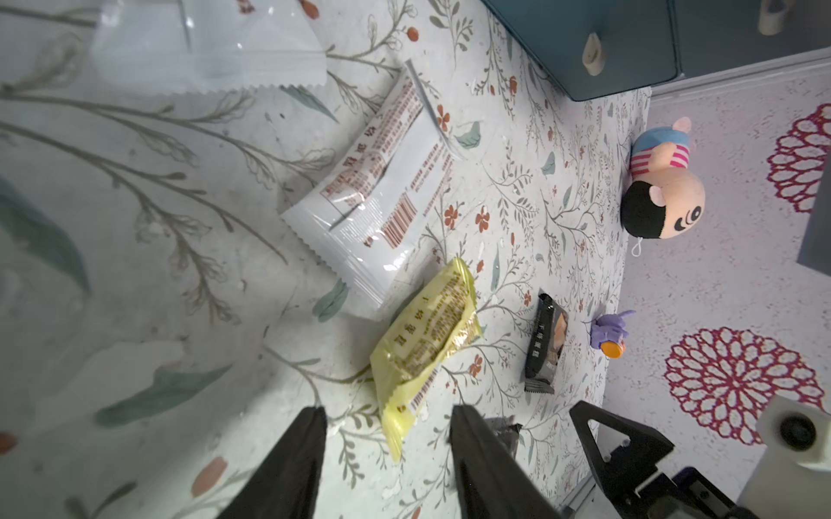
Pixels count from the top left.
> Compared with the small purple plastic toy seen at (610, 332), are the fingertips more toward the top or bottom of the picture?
bottom
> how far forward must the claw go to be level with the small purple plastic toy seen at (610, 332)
roughly 25.7 centimeters
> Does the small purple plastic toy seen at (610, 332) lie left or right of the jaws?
right
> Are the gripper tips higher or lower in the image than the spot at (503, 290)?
lower
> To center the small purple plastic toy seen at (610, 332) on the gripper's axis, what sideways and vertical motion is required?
right 30.5 centimeters and down 18.6 centimeters
